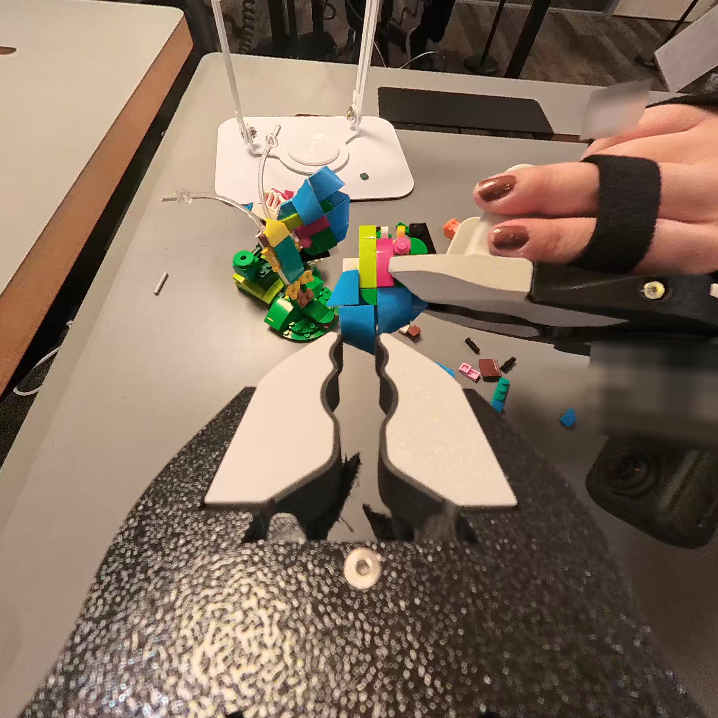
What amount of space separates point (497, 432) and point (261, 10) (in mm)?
2928

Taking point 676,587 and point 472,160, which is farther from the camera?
point 472,160

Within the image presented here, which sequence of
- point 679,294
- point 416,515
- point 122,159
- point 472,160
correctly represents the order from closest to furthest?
point 416,515 < point 679,294 < point 122,159 < point 472,160

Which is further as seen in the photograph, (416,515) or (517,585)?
(416,515)

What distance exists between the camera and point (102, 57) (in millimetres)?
352

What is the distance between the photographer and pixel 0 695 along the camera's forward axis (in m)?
0.154

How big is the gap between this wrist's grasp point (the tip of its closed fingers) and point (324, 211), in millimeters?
121

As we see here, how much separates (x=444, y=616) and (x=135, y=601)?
0.161 ft

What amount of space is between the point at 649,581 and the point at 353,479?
20.3cm

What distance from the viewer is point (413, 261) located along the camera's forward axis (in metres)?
0.125

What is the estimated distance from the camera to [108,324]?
251mm

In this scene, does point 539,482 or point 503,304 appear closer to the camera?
point 539,482

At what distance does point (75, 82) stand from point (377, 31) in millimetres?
2186

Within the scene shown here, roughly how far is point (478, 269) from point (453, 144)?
0.397 metres

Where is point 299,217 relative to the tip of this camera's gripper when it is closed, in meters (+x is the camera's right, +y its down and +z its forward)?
(-0.042, -0.089, 0.066)

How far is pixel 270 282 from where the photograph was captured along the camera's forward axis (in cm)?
26.4

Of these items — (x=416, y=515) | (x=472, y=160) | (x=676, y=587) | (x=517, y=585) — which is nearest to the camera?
(x=517, y=585)

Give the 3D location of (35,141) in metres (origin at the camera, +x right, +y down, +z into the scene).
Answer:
(-0.296, -0.199, 0.276)

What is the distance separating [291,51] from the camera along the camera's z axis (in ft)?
4.948

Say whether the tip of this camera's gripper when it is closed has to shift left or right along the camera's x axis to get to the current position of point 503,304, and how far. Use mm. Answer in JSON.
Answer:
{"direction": "right", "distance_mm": 57}

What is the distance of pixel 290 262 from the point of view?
0.219 m

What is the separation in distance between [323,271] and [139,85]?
0.300m

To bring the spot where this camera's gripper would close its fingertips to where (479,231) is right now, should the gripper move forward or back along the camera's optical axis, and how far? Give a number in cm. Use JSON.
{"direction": "back", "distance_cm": 2.4}

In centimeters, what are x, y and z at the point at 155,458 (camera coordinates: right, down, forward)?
(-14.1, 6.9, 20.9)

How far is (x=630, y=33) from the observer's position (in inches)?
101.81

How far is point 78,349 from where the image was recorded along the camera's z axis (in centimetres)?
24.0

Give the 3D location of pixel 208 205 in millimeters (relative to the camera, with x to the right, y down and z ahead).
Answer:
(-160, -164, 322)
